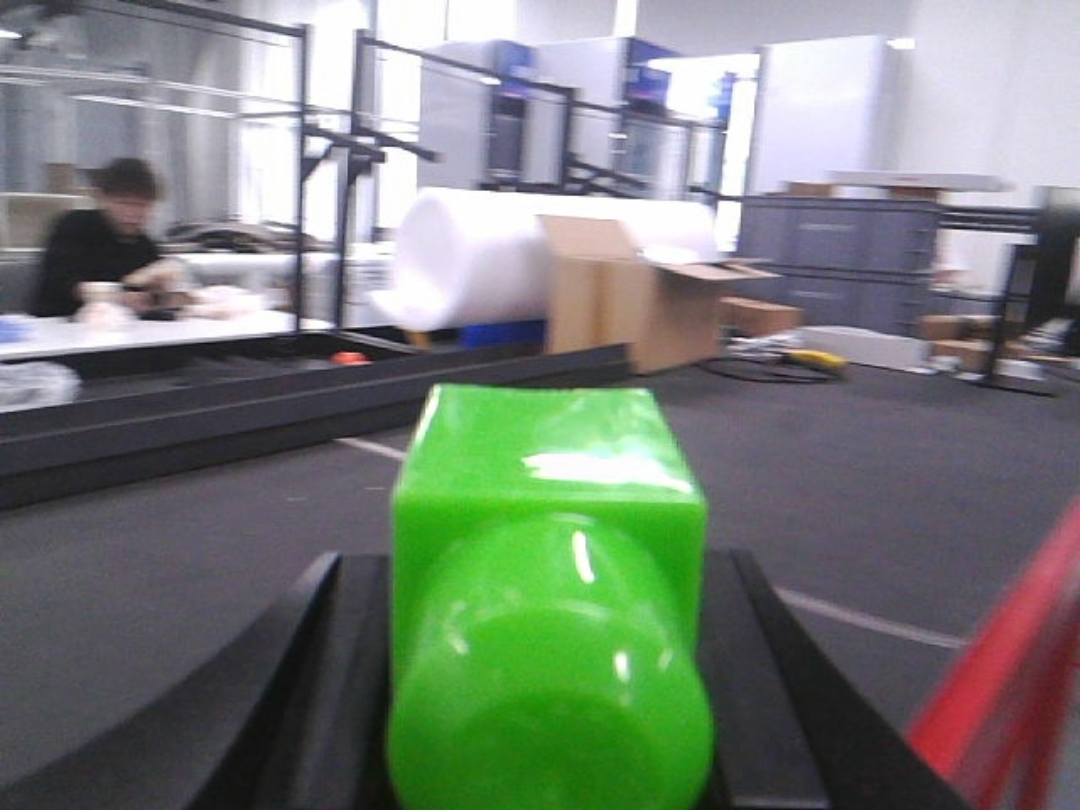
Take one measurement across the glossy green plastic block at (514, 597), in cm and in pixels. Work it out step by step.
Physical span ≈ 3.6 cm
Endpoints: (392, 597), (701, 597)
Span in pixels = 701 - 392 = 309 px
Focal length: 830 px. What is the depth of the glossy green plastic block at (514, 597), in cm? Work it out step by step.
Depth = focal length * physical span / span in pixels = 830 * 3.6 / 309 = 9.7 cm
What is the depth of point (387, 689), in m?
0.10
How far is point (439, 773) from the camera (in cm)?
8.5
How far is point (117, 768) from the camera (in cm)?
7.1
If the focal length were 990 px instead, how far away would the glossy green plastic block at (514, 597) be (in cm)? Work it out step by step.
Depth = focal length * physical span / span in pixels = 990 * 3.6 / 309 = 11.5 cm
